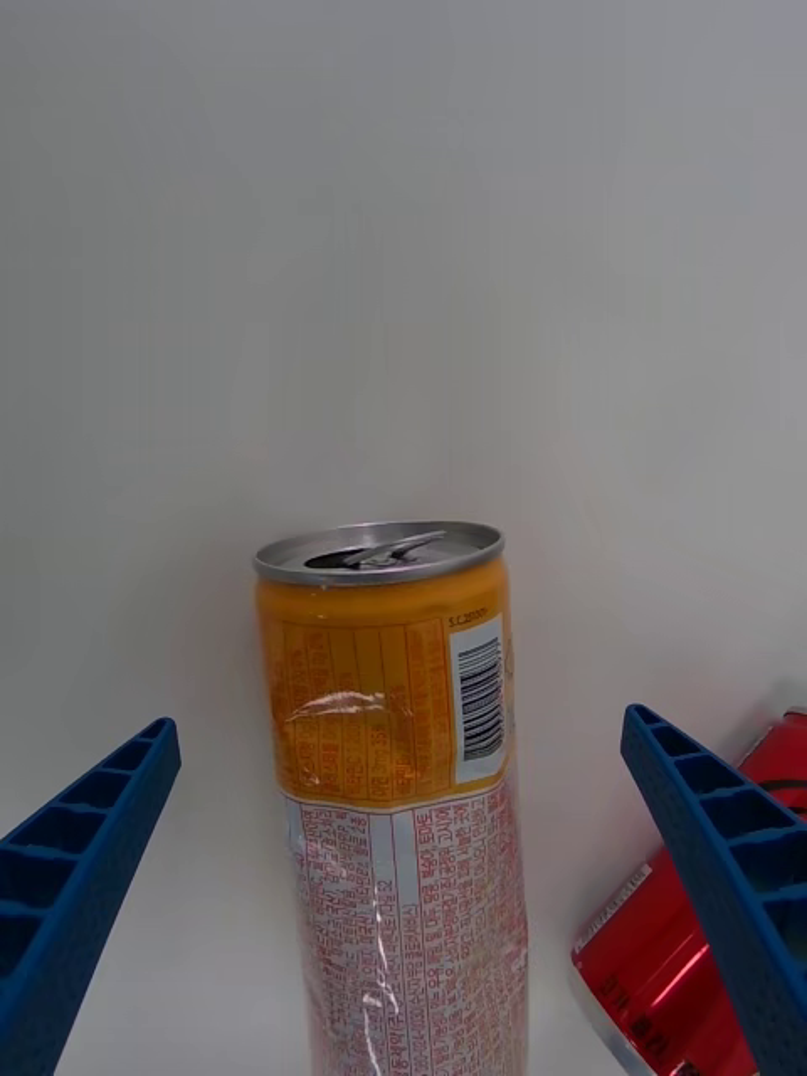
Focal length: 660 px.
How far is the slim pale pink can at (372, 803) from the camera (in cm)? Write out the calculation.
Physical size: about 4.5 cm
Edge pixels: (288, 808), (513, 795)
Apparent size = sqrt((513 - 288)^2 + (808 - 795)^2) = 225 px
Depth = focal length * physical size / apparent size = 660 * 4.5 / 225 = 13.2 cm
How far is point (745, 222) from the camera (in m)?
0.182
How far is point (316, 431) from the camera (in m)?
0.159
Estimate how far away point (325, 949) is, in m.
0.132
